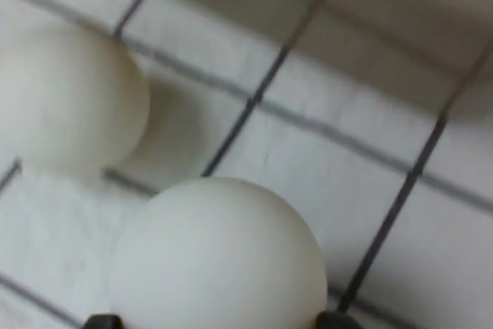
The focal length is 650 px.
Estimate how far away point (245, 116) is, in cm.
18.3
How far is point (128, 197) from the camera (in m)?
0.18
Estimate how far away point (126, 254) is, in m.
0.12
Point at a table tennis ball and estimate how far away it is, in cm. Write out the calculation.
Location: (219, 273)
Endpoints: (111, 287), (326, 287)
Apparent size = 326 - 111 = 215 px
Actual size ~ 3.7 cm
Distance from the camera = focal length * actual size / apparent size = 650 * 3.7 / 215 = 11.2 cm
